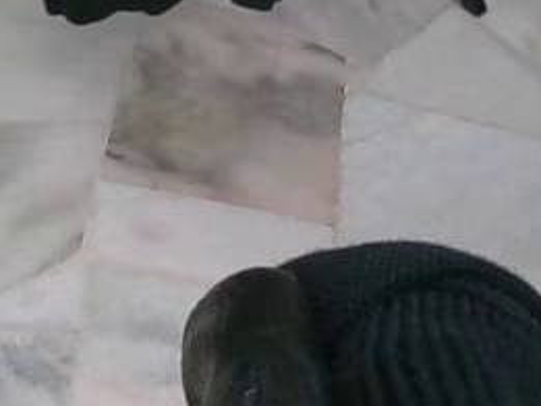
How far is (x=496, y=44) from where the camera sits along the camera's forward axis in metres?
1.139

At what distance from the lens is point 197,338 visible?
0.088m

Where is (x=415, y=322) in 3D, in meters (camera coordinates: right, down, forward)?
(0.013, 0.011, 0.075)

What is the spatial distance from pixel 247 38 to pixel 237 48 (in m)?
0.022

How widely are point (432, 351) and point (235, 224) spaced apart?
924 mm

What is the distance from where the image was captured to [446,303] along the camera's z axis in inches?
3.08

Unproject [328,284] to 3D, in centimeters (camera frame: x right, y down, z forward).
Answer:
(0.6, 0.9, 8.5)

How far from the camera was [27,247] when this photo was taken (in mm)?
977

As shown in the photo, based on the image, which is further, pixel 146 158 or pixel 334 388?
pixel 146 158

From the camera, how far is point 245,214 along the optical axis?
100.1 centimetres

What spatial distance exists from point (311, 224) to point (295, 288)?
909 mm

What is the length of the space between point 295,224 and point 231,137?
150mm

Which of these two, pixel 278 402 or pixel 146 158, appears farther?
pixel 146 158

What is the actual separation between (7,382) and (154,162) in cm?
32.3

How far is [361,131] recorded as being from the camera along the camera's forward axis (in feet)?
3.492

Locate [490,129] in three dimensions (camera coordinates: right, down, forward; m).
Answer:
(0.277, -0.090, 1.064)

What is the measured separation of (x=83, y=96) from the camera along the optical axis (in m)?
1.103

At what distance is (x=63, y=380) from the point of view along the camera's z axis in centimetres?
88.7

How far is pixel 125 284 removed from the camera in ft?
3.118

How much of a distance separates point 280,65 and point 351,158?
0.173 m
